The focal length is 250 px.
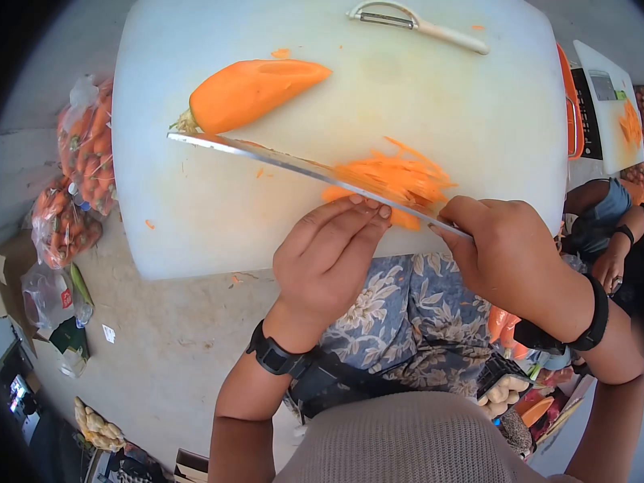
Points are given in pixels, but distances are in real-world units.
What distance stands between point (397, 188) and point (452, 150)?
7.6 cm

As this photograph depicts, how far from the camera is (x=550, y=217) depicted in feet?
0.737

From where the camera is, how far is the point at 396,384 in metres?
0.285

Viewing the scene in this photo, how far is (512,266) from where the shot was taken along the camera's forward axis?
11.8 cm

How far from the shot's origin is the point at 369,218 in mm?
189

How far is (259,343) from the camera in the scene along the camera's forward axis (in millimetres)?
232

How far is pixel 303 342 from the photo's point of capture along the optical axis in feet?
0.755

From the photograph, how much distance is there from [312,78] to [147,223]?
206 millimetres

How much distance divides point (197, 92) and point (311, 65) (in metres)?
0.089

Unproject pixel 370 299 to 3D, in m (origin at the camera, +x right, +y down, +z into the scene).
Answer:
(0.053, 0.064, 0.266)

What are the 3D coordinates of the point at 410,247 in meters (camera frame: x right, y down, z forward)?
(0.097, 0.006, 0.258)

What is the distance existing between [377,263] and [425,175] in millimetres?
102

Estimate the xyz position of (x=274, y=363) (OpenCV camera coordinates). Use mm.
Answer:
(-52, 124, 231)

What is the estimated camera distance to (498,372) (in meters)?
0.645

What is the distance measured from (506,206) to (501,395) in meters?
0.959

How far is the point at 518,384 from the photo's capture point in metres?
0.652

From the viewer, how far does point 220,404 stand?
0.808 feet
